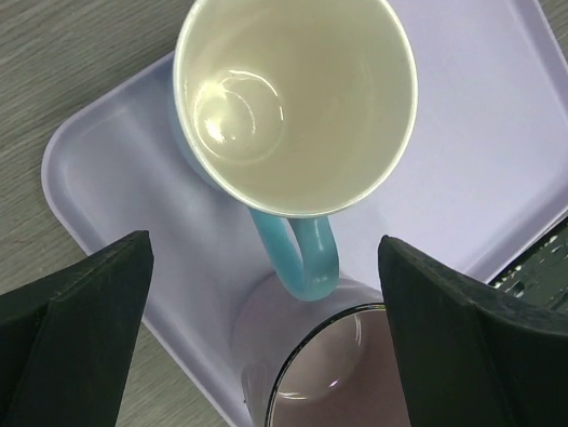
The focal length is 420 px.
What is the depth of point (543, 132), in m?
0.29
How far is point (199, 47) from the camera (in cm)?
14.6
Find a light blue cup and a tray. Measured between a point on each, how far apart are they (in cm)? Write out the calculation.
Light blue cup: at (293, 115), depth ≈ 22.4 cm
Tray: at (503, 152), depth ≈ 28.3 cm
Gap across the image ≈ 14.6 cm
Depth gap = 28.3 - 22.4 = 5.9 cm
Total distance = √(gap across the image² + depth gap²) = √(14.6² + 5.9²) = 15.7 cm
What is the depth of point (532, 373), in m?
0.06
